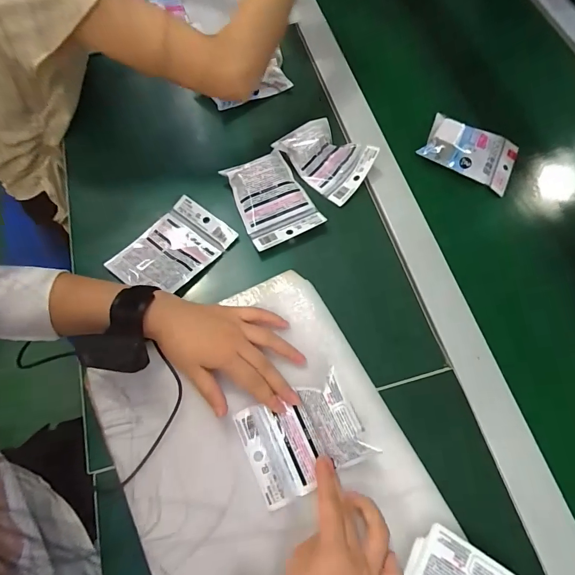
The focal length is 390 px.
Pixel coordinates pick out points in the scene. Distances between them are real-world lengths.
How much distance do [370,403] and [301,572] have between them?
17.4cm

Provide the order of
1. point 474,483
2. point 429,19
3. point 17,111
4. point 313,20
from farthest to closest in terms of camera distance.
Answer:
point 429,19 → point 313,20 → point 17,111 → point 474,483

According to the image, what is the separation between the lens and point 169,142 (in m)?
0.600

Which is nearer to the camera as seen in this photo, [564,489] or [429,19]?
[564,489]

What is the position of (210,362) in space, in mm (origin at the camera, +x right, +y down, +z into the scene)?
(-79, 77, 400)

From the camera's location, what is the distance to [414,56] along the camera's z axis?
2.770 feet

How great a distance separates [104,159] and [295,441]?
0.488 metres

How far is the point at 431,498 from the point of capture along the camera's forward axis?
0.378 m

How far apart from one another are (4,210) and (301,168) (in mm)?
473

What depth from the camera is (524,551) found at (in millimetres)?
359

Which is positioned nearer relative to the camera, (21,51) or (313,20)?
(21,51)

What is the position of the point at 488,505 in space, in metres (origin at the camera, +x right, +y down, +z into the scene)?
(0.199, 0.216, 0.389)

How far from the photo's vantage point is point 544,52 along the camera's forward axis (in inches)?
29.30

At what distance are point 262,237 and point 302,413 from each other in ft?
0.718

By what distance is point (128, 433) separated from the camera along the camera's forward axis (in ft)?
1.357

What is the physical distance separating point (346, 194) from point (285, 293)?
0.172 meters

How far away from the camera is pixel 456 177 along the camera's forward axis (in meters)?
0.565

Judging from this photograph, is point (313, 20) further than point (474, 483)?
Yes

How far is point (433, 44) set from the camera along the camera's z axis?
825 millimetres

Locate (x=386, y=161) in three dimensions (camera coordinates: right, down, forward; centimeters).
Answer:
(13.8, -17.6, 54.6)

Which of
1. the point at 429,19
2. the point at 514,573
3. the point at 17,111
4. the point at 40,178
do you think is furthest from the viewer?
the point at 429,19

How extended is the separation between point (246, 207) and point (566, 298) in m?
0.444

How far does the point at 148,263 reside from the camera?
48.8cm
